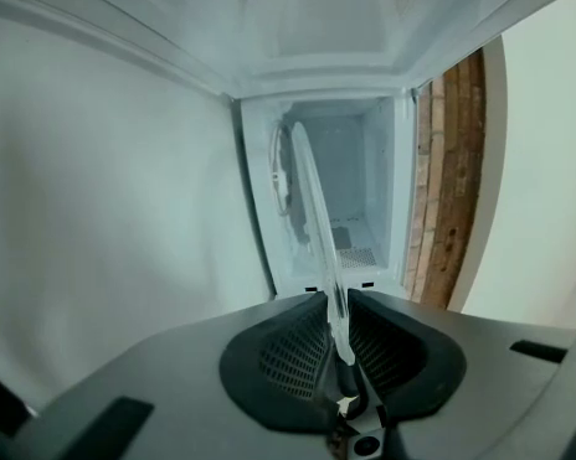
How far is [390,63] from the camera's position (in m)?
0.12

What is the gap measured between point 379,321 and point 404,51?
0.21m

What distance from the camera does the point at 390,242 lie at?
26.5cm

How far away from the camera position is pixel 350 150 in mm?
416

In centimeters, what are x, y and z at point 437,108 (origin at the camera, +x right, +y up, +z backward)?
(46.0, 37.5, -38.9)

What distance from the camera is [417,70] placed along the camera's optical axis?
4.61 inches

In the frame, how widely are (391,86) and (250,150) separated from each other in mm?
218

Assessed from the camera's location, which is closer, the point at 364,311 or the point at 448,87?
the point at 364,311

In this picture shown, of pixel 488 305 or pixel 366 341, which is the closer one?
pixel 366 341

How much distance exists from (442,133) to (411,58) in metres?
0.51

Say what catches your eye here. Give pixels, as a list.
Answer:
- plate (312, 210)

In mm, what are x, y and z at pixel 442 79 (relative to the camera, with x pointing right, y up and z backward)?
(471, 467, -342)

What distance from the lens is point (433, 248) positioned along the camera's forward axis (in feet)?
2.00

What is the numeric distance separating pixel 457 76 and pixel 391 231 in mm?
625

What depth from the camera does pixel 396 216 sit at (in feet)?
0.80

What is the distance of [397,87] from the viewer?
161 millimetres

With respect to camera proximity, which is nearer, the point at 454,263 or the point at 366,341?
the point at 366,341

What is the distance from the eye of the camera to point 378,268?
0.963ft
